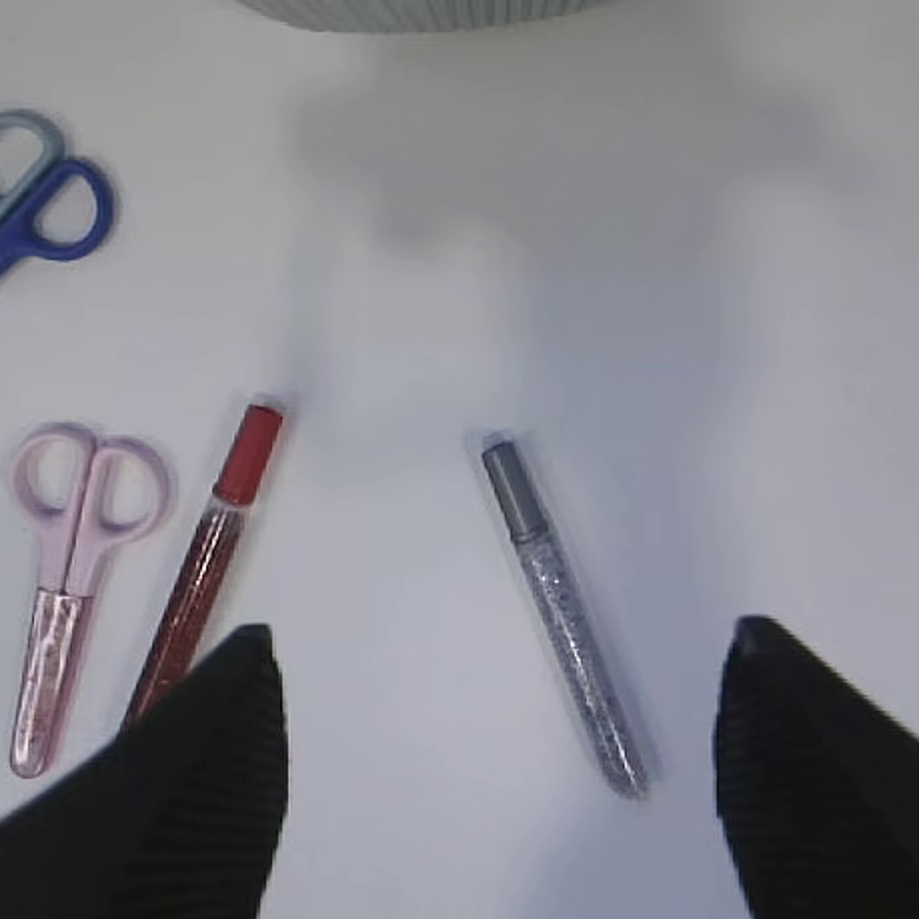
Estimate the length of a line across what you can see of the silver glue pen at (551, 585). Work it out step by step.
Physical size ≈ 12.9 cm
Opposite edges: (497, 444), (633, 797)
Size in pixels = √((633 − 497)² + (797 − 444)²) = 378 px
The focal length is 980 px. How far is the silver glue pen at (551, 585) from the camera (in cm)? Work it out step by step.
Distance = focal length × physical size / size in pixels = 980 × 12.9 / 378 = 33.4 cm
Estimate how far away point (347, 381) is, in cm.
33.4
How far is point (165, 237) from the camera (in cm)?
33.2
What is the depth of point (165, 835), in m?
0.08
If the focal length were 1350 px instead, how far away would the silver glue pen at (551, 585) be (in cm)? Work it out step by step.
Distance = focal length × physical size / size in pixels = 1350 × 12.9 / 378 = 46.1 cm
